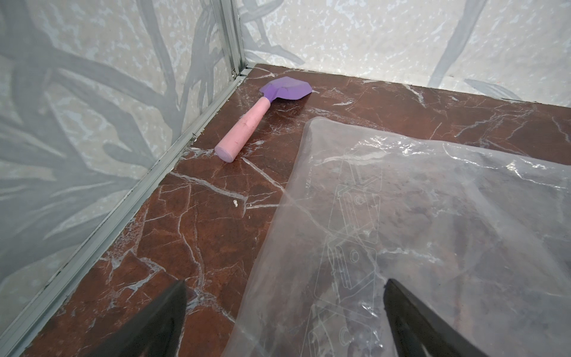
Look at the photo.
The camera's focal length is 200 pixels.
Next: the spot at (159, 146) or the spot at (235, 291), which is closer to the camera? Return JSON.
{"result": "spot at (235, 291)"}
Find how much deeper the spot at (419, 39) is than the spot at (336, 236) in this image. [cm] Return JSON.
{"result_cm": 13.1}
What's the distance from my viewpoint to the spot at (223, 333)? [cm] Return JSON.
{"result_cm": 15.1}
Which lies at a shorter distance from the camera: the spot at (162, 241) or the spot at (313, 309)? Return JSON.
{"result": "spot at (313, 309)"}
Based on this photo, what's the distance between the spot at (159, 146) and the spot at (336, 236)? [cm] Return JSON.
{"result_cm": 29.7}
